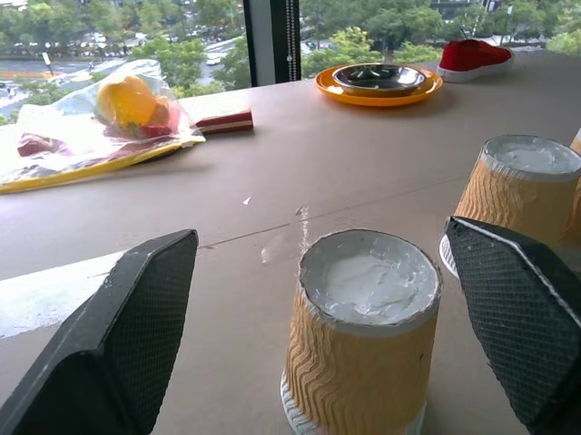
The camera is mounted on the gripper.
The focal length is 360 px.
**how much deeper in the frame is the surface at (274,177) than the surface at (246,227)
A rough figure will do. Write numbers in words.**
Three inches.

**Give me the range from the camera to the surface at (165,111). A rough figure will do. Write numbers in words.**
Seventeen inches.

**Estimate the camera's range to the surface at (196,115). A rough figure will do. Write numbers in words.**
Twenty-one inches.

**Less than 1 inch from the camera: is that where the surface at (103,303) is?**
No.

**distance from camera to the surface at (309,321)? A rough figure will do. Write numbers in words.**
Five inches.

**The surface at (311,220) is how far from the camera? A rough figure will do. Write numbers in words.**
Twelve inches.

